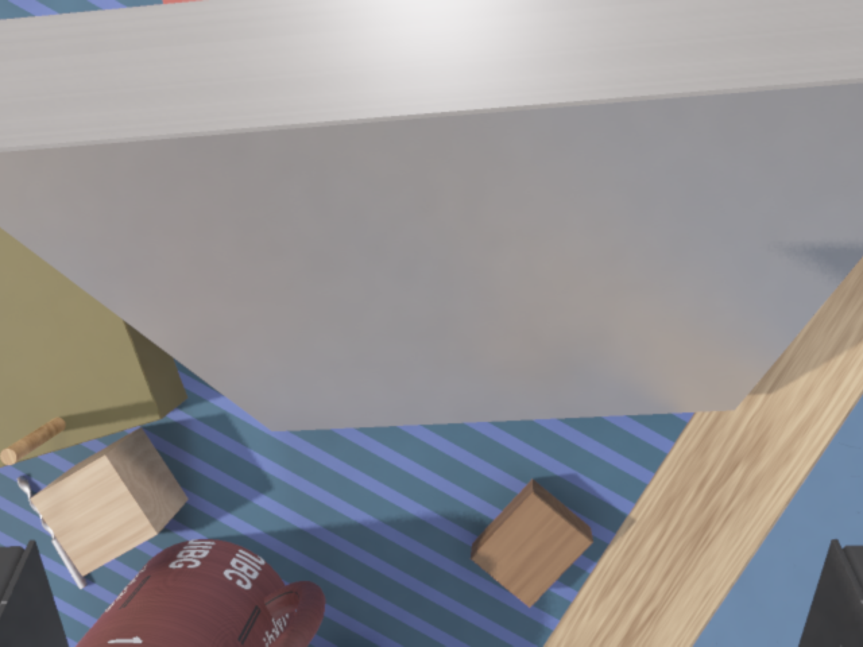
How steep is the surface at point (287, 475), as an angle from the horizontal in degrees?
0°
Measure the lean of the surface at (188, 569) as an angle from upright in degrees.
0°
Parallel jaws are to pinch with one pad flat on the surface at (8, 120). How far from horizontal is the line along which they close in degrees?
61°
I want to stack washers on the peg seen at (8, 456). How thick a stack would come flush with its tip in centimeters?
4 cm
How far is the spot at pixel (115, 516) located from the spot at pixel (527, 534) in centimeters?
16 cm
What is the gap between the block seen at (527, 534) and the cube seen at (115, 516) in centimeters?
12 cm
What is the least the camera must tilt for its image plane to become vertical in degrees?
78°
